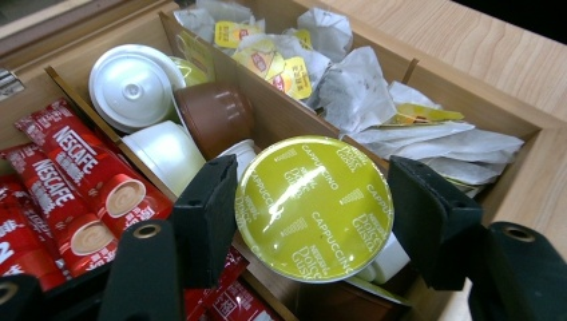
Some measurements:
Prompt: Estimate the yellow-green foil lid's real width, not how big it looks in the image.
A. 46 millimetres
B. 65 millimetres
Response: A

